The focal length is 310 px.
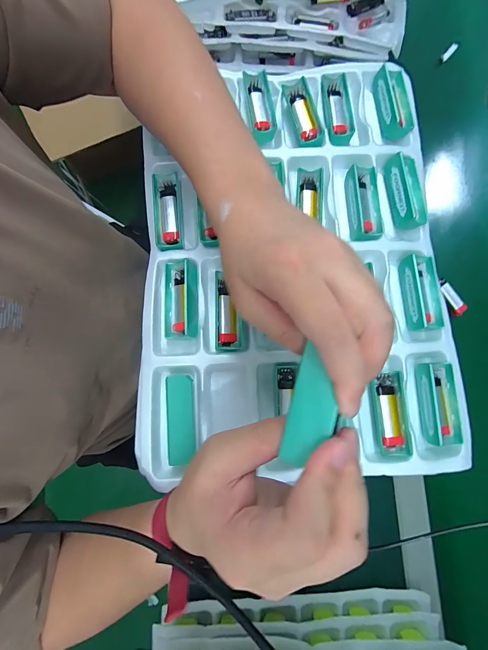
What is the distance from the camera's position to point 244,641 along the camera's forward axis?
30.9 centimetres

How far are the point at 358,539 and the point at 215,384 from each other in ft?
0.64

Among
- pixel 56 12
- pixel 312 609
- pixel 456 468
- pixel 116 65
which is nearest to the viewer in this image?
pixel 56 12

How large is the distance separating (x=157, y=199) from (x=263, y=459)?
0.29 m

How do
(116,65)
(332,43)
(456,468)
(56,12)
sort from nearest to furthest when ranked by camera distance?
(56,12) < (116,65) < (456,468) < (332,43)

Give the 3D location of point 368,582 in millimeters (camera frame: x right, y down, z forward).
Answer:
(153, 316, 378)

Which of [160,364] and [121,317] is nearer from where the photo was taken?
[160,364]

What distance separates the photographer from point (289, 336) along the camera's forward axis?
17.7 cm

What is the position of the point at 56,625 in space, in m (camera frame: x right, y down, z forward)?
(-0.159, 0.256, 0.262)

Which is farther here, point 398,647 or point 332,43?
point 332,43

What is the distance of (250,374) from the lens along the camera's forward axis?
30.6 cm

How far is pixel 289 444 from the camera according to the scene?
0.523 ft

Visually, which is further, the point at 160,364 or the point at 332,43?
the point at 332,43

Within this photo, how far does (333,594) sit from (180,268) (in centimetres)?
41.8

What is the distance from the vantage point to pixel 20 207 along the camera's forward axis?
0.662 feet

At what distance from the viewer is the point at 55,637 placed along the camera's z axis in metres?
0.27

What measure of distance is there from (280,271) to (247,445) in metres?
0.10

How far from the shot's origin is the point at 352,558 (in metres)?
0.13

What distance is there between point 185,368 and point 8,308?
148 mm

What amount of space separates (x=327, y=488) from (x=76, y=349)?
0.758 ft

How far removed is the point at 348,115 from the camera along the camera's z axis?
1.169 ft

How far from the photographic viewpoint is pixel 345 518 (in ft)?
0.46

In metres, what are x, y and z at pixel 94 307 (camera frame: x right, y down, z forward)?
(-0.139, -0.017, 0.286)
